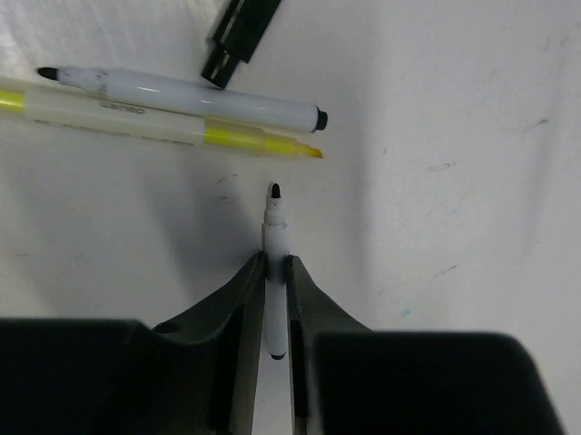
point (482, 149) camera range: 0.17 meters.
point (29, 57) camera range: 0.10 meters.
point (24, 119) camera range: 0.10 meters.
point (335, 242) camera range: 0.16 meters.
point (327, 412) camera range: 0.03 meters.
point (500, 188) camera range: 0.18 meters.
